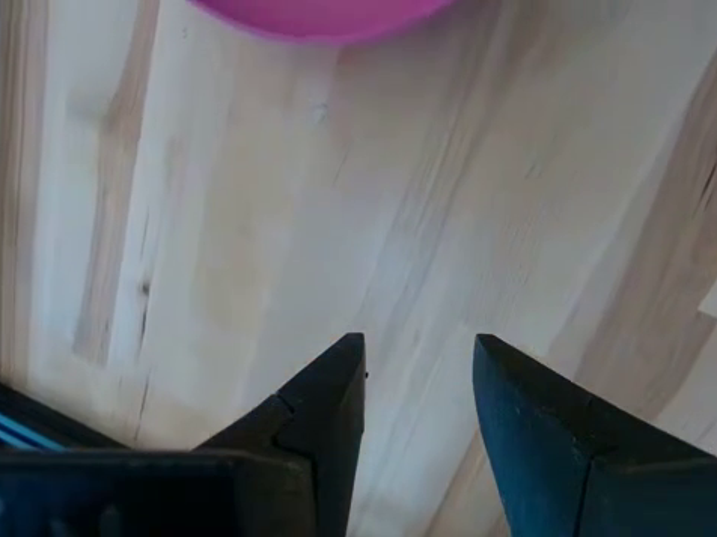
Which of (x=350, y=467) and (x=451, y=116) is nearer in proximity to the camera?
(x=350, y=467)

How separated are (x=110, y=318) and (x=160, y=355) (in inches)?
1.44

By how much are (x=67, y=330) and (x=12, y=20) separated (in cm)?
17.0

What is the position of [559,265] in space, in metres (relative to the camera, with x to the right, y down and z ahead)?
(0.087, -0.001, 0.207)

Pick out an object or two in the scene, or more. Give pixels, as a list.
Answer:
- round matte magenta plate (311, 12)

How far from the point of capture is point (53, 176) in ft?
0.89

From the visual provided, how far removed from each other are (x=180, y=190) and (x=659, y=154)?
0.713 feet

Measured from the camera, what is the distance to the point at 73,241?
280 mm

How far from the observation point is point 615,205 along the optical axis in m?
0.19

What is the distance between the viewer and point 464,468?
0.25 meters

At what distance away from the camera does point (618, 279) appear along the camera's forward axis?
0.661 ft

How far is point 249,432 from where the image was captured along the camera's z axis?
0.207 feet

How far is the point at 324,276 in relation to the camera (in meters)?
0.24

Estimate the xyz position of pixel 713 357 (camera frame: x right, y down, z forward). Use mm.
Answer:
(152, 38, 199)

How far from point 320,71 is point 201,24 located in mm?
60

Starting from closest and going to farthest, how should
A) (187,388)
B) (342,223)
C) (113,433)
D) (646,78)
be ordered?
1. (646,78)
2. (342,223)
3. (187,388)
4. (113,433)

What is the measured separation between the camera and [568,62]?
183 mm
